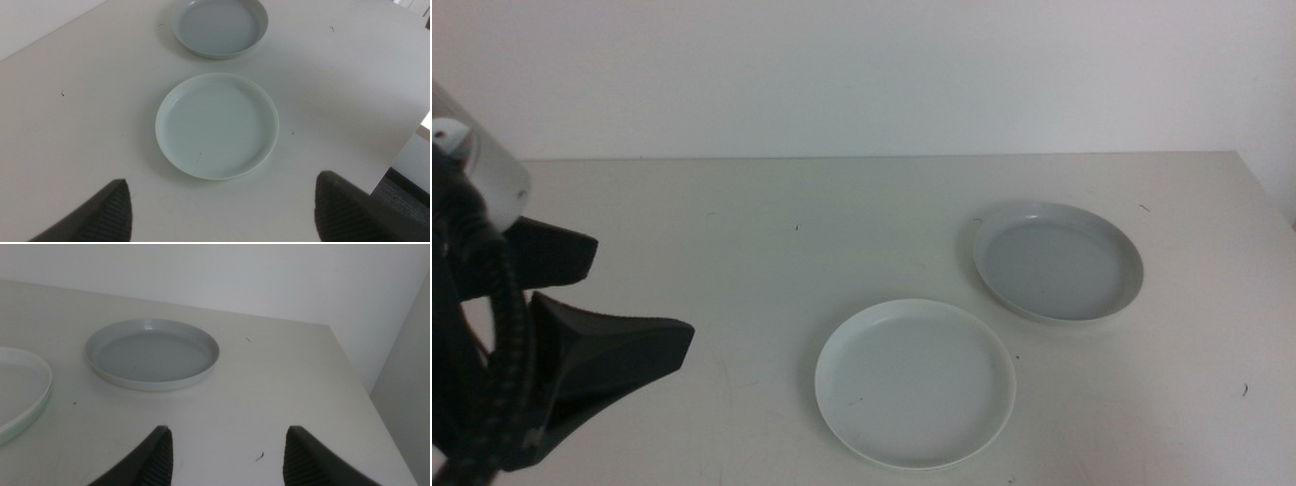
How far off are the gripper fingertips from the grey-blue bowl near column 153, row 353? approx. 34.9 centimeters
